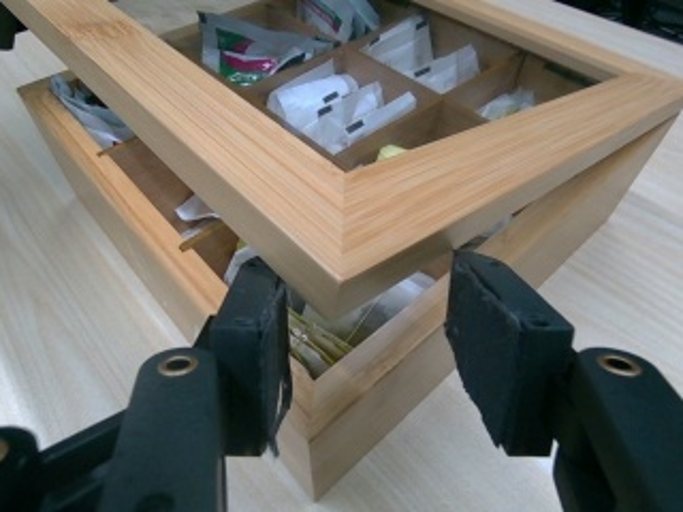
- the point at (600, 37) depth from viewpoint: 43.1 cm.
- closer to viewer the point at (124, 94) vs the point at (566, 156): The point at (124, 94).
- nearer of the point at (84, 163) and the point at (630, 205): The point at (84, 163).
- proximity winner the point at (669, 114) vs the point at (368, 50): The point at (669, 114).
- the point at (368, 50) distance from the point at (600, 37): 29.4 cm.
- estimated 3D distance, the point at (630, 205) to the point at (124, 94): 28.9 cm.
